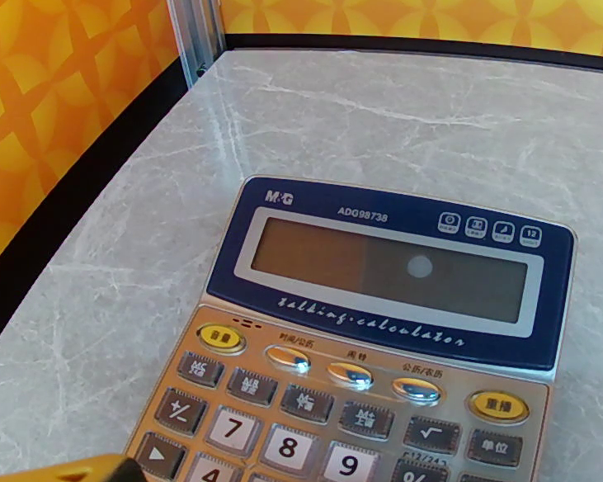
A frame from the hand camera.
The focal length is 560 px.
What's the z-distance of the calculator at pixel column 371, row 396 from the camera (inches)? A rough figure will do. That's 7 in.
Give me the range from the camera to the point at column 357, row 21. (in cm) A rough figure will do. Estimated at 44 cm.
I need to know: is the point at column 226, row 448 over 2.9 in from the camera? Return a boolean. True
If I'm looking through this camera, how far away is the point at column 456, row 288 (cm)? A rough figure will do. Estimated at 19 cm.
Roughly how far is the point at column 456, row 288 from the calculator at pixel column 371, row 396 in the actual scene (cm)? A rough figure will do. Roughly 5 cm in a straight line.
